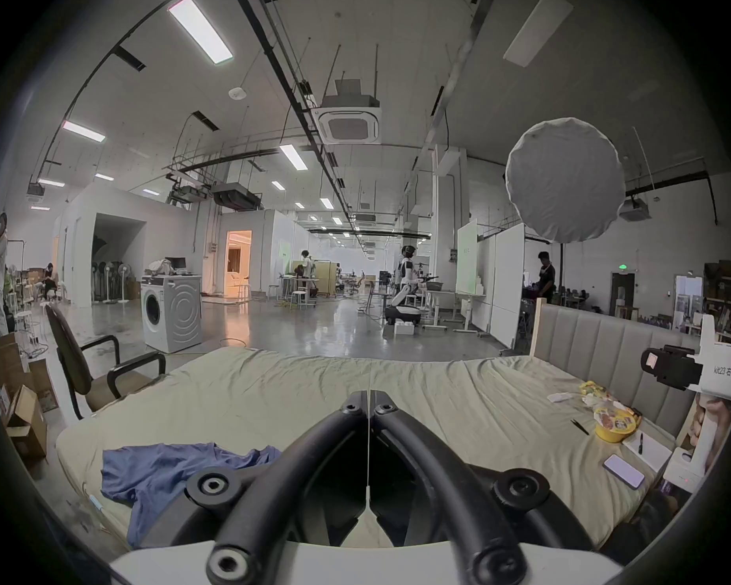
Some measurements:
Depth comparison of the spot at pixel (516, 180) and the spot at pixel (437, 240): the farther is the spot at pixel (437, 240).
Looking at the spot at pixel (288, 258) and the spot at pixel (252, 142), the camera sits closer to the spot at pixel (252, 142).
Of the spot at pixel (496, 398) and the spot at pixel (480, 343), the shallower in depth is the spot at pixel (496, 398).
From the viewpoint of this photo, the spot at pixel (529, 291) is 339 cm away.
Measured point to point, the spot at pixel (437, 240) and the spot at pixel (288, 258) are 499 cm apart.
